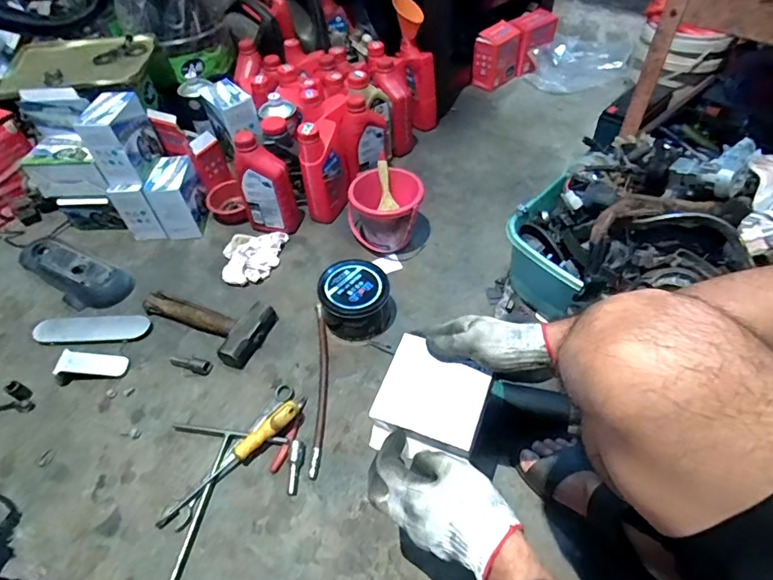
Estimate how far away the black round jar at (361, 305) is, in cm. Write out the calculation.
Edges: (356, 258), (356, 341)
Real span parallel to the image plane ≈ 15.3 cm
Span in the image = 341 − 258 = 83 px
Focal length ≈ 450 px
Depth = focal length × real span / span in the image = 450 × 15.3 / 83 = 83.0 cm
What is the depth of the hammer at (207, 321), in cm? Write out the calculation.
Edges: (149, 295), (248, 361)
Real span parallel to the image plane ≈ 22.8 cm
Span in the image = √((248 − 149)² + (361 − 295)²) = 119 px
Depth = focal length × real span / span in the image = 450 × 22.8 / 119 = 86.2 cm
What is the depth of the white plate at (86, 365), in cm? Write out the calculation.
Edges: (57, 362), (128, 365)
Real span parallel to the image plane ≈ 12.9 cm
Span in the image = √((128 − 57)² + (365 − 362)²) = 71 px
Depth = focal length × real span / span in the image = 450 × 12.9 / 71 = 81.8 cm
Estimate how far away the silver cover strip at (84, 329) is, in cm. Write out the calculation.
Edges: (32, 332), (151, 327)
Real span parallel to the image plane ≈ 23.0 cm
Span in the image = √((151 − 32)² + (332 − 327)²) = 119 px
Depth = focal length × real span / span in the image = 450 × 23.0 / 119 = 87.0 cm
